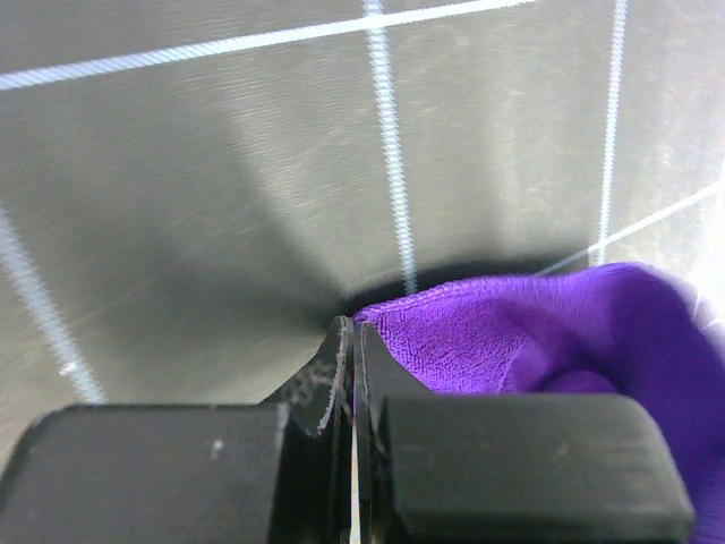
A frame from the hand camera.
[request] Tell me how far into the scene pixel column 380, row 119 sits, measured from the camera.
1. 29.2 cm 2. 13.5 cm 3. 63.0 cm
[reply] 2. 13.5 cm
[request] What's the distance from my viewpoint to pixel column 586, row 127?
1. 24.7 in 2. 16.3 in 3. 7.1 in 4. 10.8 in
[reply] 3. 7.1 in
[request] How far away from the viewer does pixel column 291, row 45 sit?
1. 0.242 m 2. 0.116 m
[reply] 2. 0.116 m
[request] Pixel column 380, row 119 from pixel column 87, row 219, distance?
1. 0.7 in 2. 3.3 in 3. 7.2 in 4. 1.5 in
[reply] 2. 3.3 in
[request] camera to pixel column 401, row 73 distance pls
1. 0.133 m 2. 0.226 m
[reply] 1. 0.133 m
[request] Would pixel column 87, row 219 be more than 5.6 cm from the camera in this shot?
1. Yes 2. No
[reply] 1. Yes
